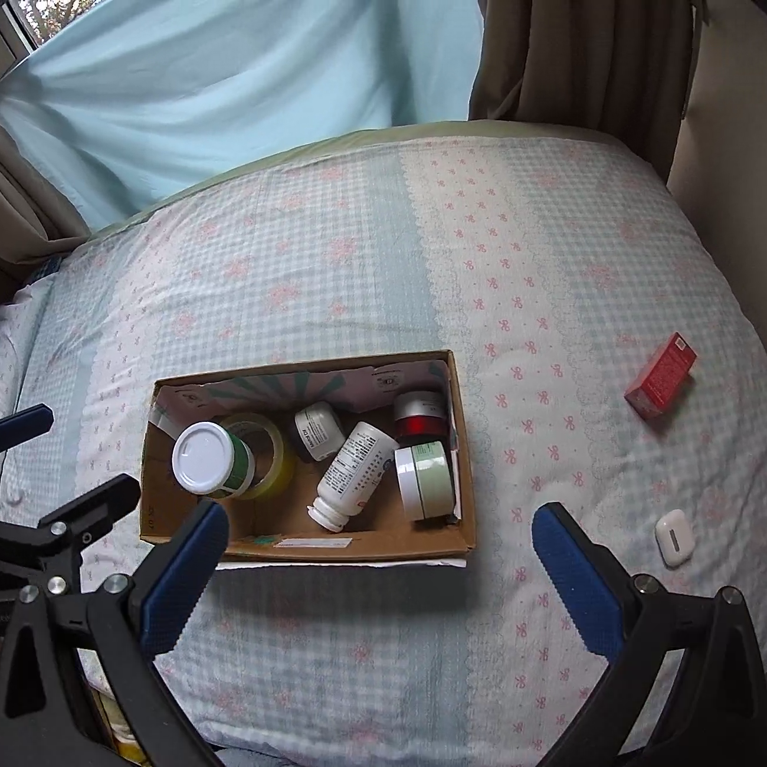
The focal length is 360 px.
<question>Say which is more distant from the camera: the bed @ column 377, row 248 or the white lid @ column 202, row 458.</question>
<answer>It's the bed.</answer>
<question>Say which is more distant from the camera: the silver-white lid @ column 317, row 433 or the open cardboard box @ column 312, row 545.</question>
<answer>It's the silver-white lid.</answer>
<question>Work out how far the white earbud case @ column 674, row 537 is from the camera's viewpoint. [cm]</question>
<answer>Estimated at 26.1 centimetres.</answer>
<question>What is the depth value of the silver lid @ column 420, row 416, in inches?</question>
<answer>Its depth is about 13.0 inches.</answer>
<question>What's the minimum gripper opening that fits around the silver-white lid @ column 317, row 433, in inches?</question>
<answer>I'd put it at 1.6 inches.</answer>
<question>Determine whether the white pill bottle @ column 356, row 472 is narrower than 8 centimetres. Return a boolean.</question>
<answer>true</answer>
